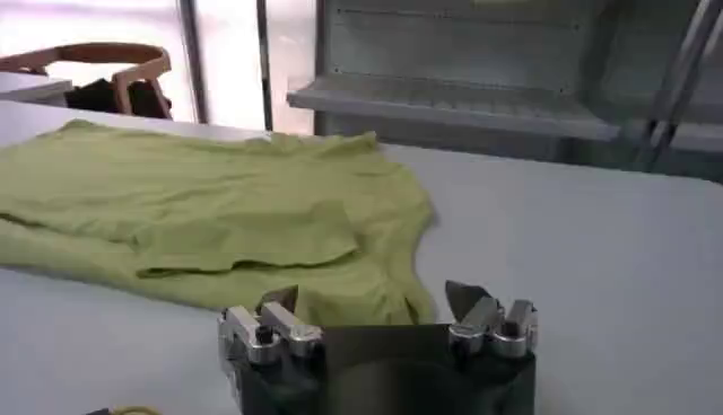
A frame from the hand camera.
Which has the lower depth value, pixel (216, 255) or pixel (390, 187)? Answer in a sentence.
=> Pretty sure it's pixel (216, 255).
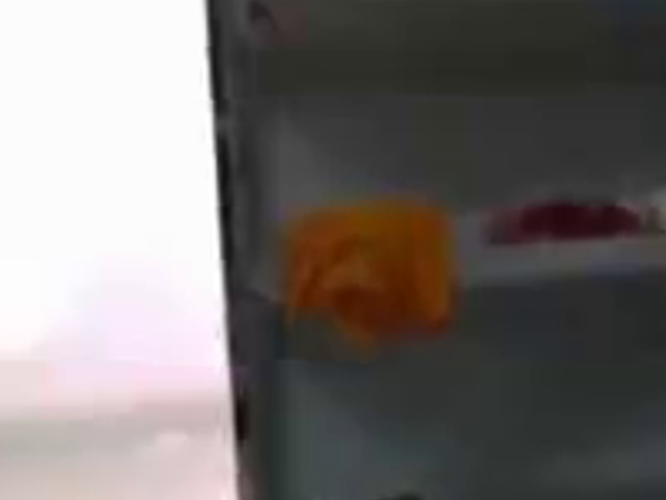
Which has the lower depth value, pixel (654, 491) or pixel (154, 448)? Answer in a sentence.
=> Pretty sure it's pixel (654, 491).
